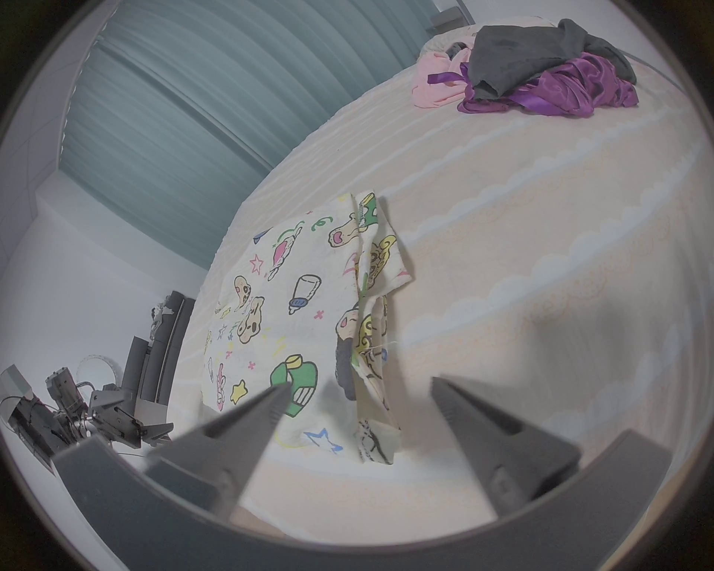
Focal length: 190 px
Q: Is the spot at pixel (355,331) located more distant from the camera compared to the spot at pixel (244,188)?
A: No
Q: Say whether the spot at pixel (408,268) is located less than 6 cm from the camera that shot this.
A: No
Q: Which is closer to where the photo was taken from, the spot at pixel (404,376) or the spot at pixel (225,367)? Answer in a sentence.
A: It looks like the spot at pixel (404,376) is nearer.
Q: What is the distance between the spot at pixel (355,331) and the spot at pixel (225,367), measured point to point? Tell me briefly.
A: Approximately 15.5 cm.
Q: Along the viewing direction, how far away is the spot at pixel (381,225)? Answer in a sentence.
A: It's about 17.0 cm away.
